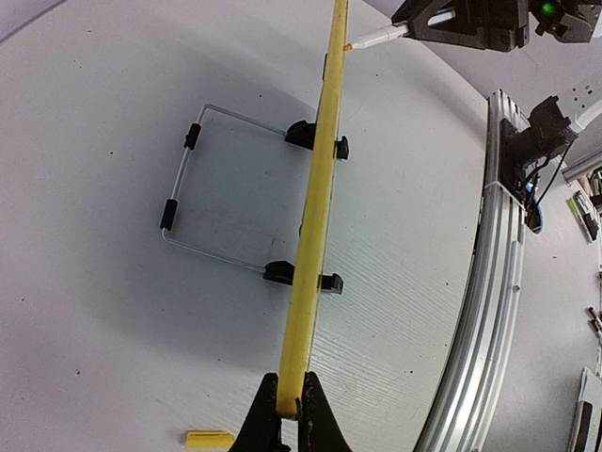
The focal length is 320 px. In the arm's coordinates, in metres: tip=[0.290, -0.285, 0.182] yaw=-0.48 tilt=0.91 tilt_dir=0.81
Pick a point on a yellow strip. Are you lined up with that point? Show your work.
Yellow strip: at (304, 300)
Going straight down, the gripper lands at: (222, 363)
Error right in the picture ≈ -0.009 m, after correcting for the viewing angle (in raw pixels, the point is right of the landing spot)
Error up in the picture ≈ 0.021 m
Picture right, in the arm's axes = (cos(yaw), sin(yaw)) = (cos(-0.48), sin(-0.48)) = (0.887, -0.462)
Picture up, in the arm's axes = (-sin(yaw), cos(yaw)) = (0.462, 0.887)
Move = error right * picture right + error up * picture up = -0.009 * (0.887, -0.462) + 0.021 * (0.462, 0.887) = (0.002, 0.023) m
Target = tip + move = (0.290, -0.285) + (0.002, 0.023) = (0.292, -0.262) m
Distance to move = sqrt(0.002^2 + 0.023^2) = 0.023 m
Lined up (within 0.02 m)? 0.023 >= 0.02, so no
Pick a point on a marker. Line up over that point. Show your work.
Marker: at (388, 33)
Going straight down, the gripper lands at: (222, 363)
Error right in the picture ≈ 0.058 m
Error up in the picture ≈ 0.189 m
Picture right, in the arm's axes = (cos(yaw), sin(yaw)) = (cos(-0.48), sin(-0.48)) = (0.887, -0.462)
Picture up, in the arm's axes = (-sin(yaw), cos(yaw)) = (0.462, 0.887)
Move = error right * picture right + error up * picture up = 0.058 * (0.887, -0.462) + 0.189 * (0.462, 0.887) = (0.139, 0.141) m
Target = tip + move = (0.290, -0.285) + (0.139, 0.141) = (0.429, -0.144) m
Distance to move = sqrt(0.139^2 + 0.141^2) = 0.198 m
Lined up already (within 0.02 m)? 0.198 >= 0.02, so no
